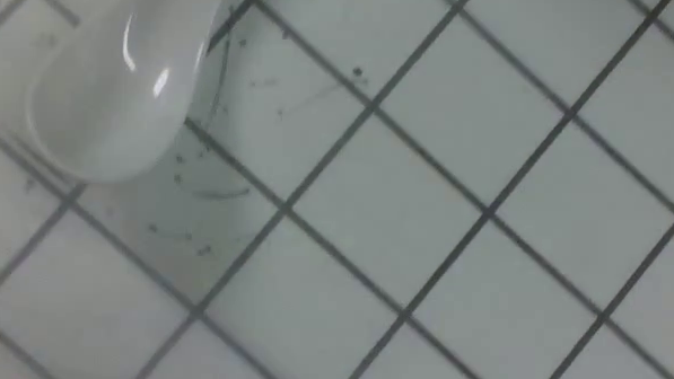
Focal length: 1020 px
Tell me how far into the scene the spoon at 140,62 sits, measured from the camera. Measure in cm. Return JSON.
=> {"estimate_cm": 28.6}
Is pixel 131,225 less than 15cm out from the lens? Return JSON.
=> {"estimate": false}
How far is pixel 122,305 from where the picture was taken? Measure in cm. Return JSON.
=> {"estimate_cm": 29.6}
Can you tell how far pixel 664,54 is from the camera? Measure in cm. Return JSON.
=> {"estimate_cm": 32.2}
